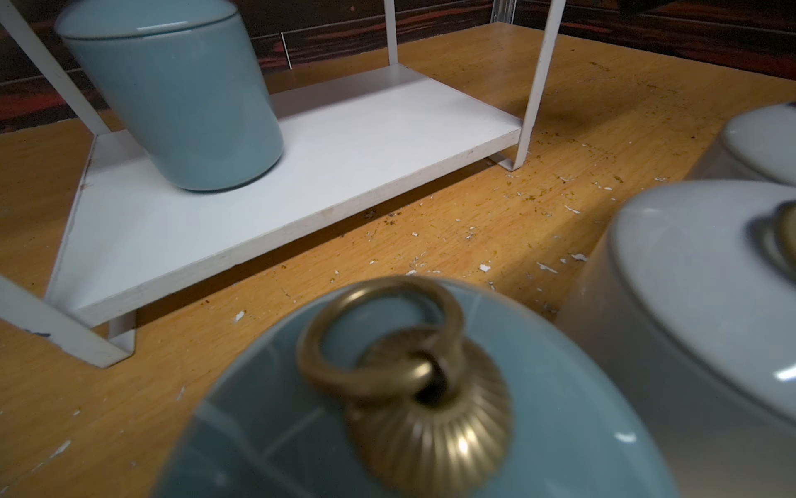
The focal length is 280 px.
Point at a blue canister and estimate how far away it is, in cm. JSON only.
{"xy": [167, 59], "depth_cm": 12.1}
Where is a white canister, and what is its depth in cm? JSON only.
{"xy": [678, 310], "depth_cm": 6.1}
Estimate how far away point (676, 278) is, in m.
0.064
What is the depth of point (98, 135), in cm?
22.4
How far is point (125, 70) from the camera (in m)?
0.119
